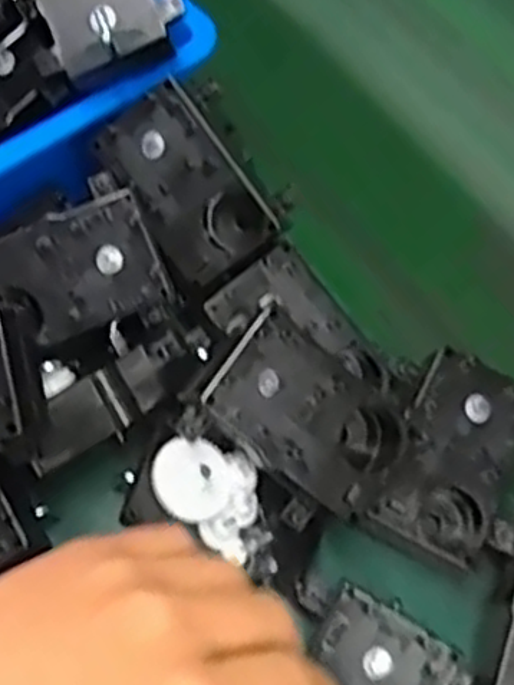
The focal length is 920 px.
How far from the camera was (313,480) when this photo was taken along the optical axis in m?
0.44

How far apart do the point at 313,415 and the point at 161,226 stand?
0.433ft

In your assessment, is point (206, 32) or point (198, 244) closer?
point (198, 244)

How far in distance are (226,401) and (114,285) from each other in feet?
0.29

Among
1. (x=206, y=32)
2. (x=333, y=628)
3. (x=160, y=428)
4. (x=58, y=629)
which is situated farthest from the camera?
(x=206, y=32)

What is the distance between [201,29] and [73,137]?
10.4 cm

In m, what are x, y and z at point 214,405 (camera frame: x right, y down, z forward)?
(-0.020, 0.029, 0.420)

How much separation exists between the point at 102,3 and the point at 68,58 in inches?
1.37

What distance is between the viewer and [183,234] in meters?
0.48

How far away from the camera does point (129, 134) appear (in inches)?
19.08

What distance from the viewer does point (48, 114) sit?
1.632ft

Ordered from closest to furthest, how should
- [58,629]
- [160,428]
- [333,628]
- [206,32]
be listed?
1. [58,629]
2. [333,628]
3. [160,428]
4. [206,32]

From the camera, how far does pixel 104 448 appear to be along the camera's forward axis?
0.47 metres

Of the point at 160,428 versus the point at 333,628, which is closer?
the point at 333,628

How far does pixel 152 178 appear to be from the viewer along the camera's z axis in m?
0.49

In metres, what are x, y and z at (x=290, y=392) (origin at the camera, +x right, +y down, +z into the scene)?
(0.015, 0.023, 0.438)

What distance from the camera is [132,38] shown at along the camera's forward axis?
481 mm

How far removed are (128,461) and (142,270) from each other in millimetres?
99

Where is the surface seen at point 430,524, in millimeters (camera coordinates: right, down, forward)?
(90, 96, 499)

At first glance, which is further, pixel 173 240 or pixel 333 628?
pixel 173 240

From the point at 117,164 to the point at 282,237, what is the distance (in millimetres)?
96

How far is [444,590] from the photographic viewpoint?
485 millimetres

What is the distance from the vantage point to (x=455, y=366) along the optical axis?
49.0 centimetres
